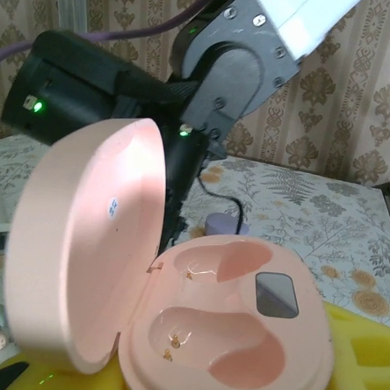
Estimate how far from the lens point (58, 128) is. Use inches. 8.1 in.
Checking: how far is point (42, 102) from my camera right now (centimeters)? 19.9 cm.
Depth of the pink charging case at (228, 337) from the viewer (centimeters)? 6.6 cm.
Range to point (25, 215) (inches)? 1.9 in.
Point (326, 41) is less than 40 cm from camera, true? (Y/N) N.
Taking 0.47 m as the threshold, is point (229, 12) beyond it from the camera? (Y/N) N.
